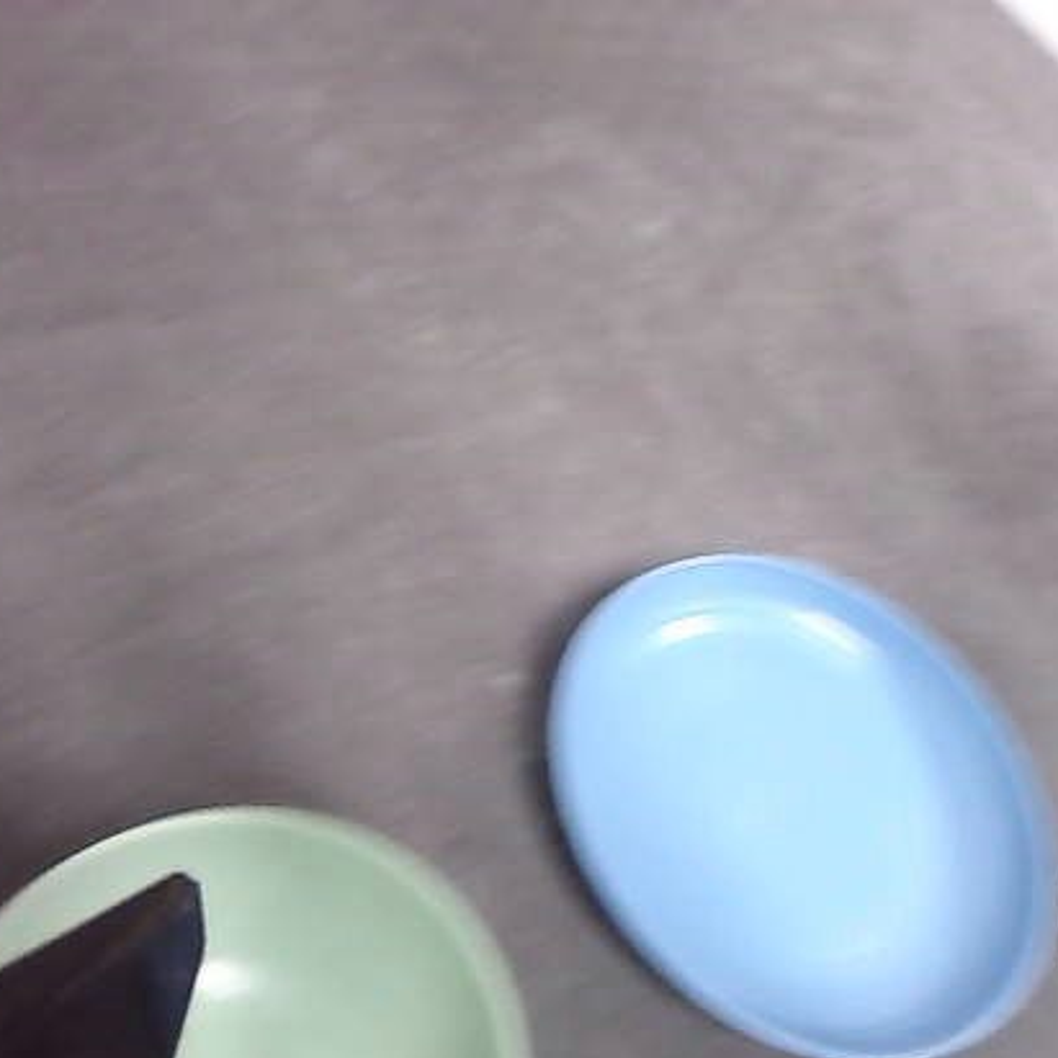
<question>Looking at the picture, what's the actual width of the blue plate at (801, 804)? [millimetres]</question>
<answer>roughly 206 mm</answer>
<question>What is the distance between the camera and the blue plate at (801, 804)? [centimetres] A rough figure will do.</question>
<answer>roughly 45 cm</answer>
